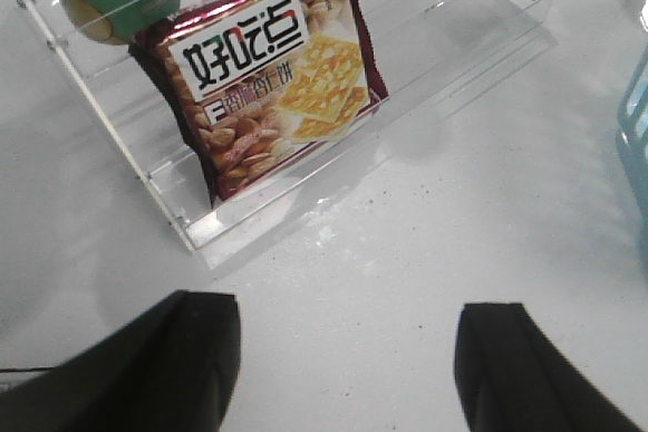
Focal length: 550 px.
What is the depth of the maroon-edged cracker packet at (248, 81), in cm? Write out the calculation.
True size ~ 13.6 cm
Edge pixels: (176, 119), (363, 21)
Size in pixels = sqrt((363 - 176)**2 + (119 - 21)**2) = 211 px
Depth = focal length * true size / size in pixels = 550 * 13.6 / 211 = 35.5 cm
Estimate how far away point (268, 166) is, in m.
0.367
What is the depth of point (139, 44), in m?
0.293
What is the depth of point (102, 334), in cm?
33.9
